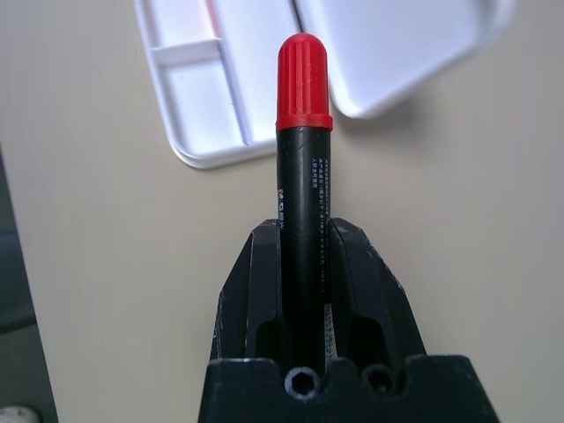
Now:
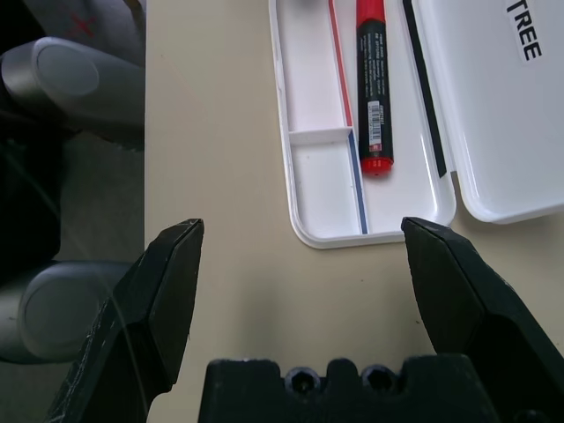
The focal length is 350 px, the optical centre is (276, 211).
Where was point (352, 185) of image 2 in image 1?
[230, 101]
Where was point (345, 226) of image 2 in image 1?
[227, 140]
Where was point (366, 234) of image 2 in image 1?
[247, 146]
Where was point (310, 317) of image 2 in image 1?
[205, 235]
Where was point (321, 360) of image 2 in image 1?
[221, 273]
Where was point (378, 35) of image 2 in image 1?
out of view
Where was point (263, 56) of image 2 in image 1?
out of view
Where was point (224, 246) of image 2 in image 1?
[103, 179]
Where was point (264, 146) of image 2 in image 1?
[131, 68]
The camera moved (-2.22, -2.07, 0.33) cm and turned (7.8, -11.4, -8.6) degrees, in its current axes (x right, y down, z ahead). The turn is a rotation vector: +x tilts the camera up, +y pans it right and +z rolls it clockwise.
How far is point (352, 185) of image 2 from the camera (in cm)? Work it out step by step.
Match in image 1: (230, 101)
Lens distortion: small
Corrected for the turn = (230, 101) rotated by (-7.8, 11.4, 8.6) degrees = (313, 151)
Shift in x = 313 - 352 = -39 px
Pixels from centre = 313 - 276 = 37 px
Depth = (focal length * move right - pixels from centre * move ahead) / shift = (350 * (-2.22) - 37 * 0.33) / (-39) = (-777 - 12.21) / (-39) = -789.21 / (-39) = 20.2 cm
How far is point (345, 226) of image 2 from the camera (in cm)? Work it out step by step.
Match in image 1: (227, 140)
Lens distortion: small
Corrected for the turn = (227, 140) rotated by (-7.8, 11.4, 8.6) degrees = (304, 188)
Shift in x = 304 - 345 = -41 px
Pixels from centre = 304 - 276 = 28 px
Depth = (focal length * move right - pixels from centre * move ahead) / shift = (350 * (-2.22) - 28 * 0.33) / (-41) = (-777 - 9.24) / (-41) = -786.24 / (-41) = 19.2 cm
